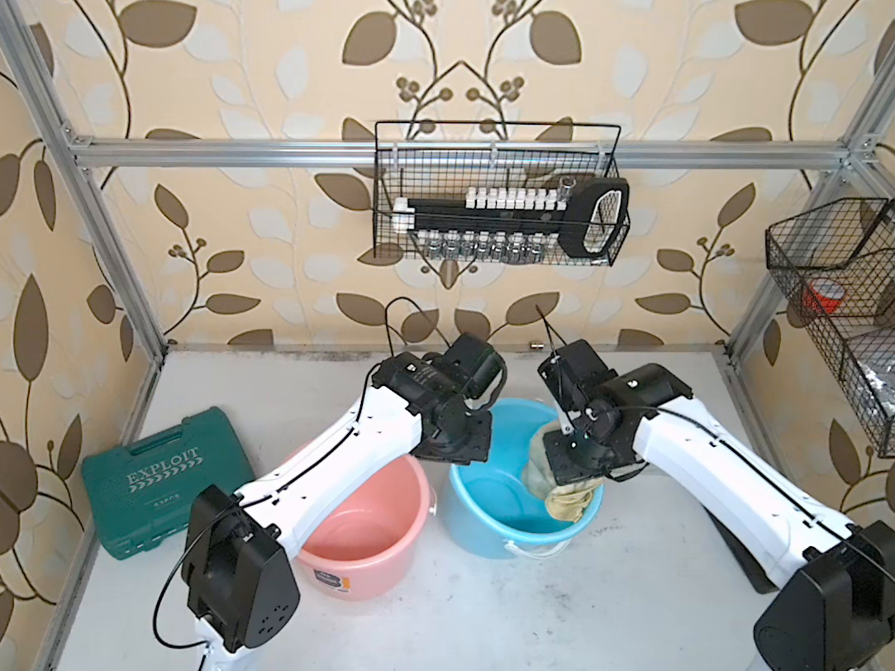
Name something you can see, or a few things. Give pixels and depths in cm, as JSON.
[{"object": "pink plastic bucket", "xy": [364, 552], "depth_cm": 76.2}, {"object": "black socket holder rail", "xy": [591, 214], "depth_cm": 85.0}, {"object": "green tool case", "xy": [140, 493], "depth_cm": 96.1}]
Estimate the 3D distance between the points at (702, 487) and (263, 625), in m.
0.399
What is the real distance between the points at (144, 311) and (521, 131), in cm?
76.6
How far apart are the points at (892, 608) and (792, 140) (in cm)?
75.8
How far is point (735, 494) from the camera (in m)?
0.507
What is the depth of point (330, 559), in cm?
75.4
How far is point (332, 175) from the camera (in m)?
0.982
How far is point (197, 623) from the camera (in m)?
0.559
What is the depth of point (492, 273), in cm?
112.9
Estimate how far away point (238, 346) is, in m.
1.248
